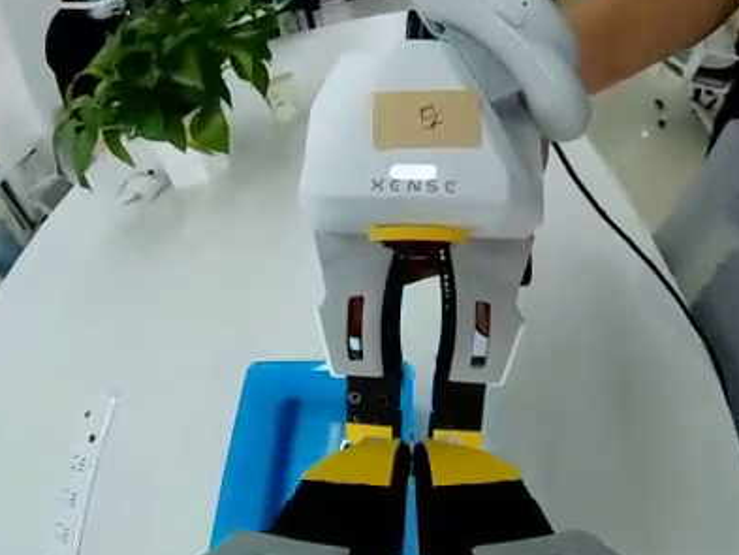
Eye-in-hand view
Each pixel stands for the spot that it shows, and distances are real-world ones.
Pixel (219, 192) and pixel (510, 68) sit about 573 millimeters from each other.
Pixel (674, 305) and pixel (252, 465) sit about 376 millimeters from each other.
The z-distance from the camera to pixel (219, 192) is 582 millimeters.
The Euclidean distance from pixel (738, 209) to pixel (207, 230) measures 625 millimeters.
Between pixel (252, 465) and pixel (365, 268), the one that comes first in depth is pixel (365, 268).
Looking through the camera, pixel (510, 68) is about 83 millimeters away.
